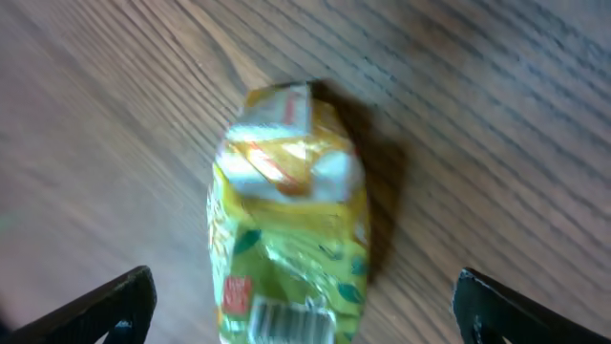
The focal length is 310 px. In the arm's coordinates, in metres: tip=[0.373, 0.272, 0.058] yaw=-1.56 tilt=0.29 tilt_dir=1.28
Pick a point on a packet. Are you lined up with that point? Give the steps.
Packet: at (287, 220)
Spot straight below the gripper: (318, 246)
Gap right in the picture: about -0.012 m
Gap up in the picture: about 0.009 m
Picture right, in the arm's axes = (cos(yaw), sin(yaw)) = (cos(-1.56), sin(-1.56)) = (0.011, -1.000)
Picture up, in the arm's axes = (-sin(yaw), cos(yaw)) = (1.000, 0.011)
Move = gap right * picture right + gap up * picture up = -0.012 * (0.011, -1.000) + 0.009 * (1.000, 0.011) = (0.009, 0.012) m
New position = tip + move = (0.373, 0.272) + (0.009, 0.012) = (0.382, 0.284) m
Length of the move = sqrt(0.009^2 + 0.012^2) = 0.015 m
Lined up (within 0.02 m)? 0.015 < 0.02, so yes
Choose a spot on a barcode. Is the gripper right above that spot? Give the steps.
Barcode: at (287, 321)
Spot straight below the gripper: (318, 246)
Gap right in the picture: about -0.009 m
Gap up in the picture: about -0.030 m
Picture right, in the arm's axes = (cos(yaw), sin(yaw)) = (cos(-1.56), sin(-1.56)) = (0.011, -1.000)
Picture up, in the arm's axes = (-sin(yaw), cos(yaw)) = (1.000, 0.011)
Move = gap right * picture right + gap up * picture up = -0.009 * (0.011, -1.000) + (-0.030) * (1.000, 0.011) = (-0.030, 0.009) m
New position = tip + move = (0.373, 0.272) + (-0.030, 0.009) = (0.343, 0.281) m
Length of the move = sqrt((-0.030)^2 + 0.009^2) = 0.031 m
Lined up (within 0.02 m)? 0.031 >= 0.02, so no
